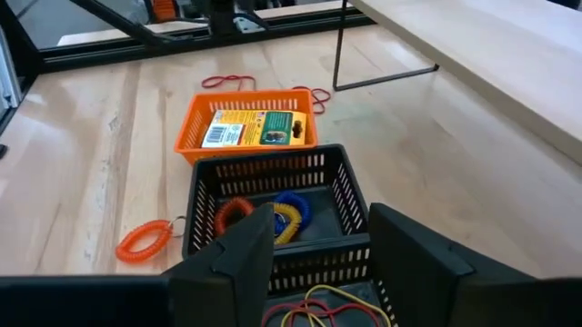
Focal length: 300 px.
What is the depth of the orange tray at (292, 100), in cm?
35.4
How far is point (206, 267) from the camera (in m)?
0.061
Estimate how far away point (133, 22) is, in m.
0.553
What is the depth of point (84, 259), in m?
0.286
